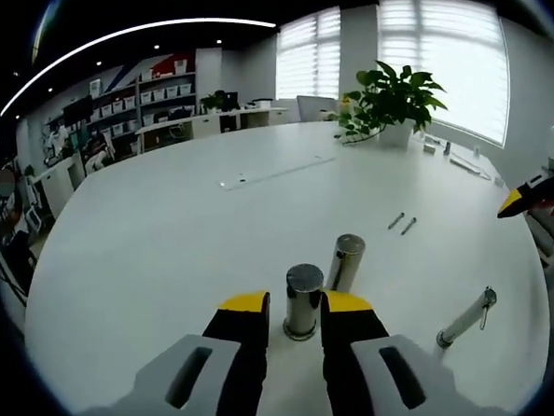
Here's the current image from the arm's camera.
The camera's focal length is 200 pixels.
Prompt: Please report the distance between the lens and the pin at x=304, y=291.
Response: 0.091 m

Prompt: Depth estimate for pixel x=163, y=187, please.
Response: 0.359 m

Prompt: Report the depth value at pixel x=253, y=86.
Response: 4.185 m

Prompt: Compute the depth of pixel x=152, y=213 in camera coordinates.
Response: 0.274 m

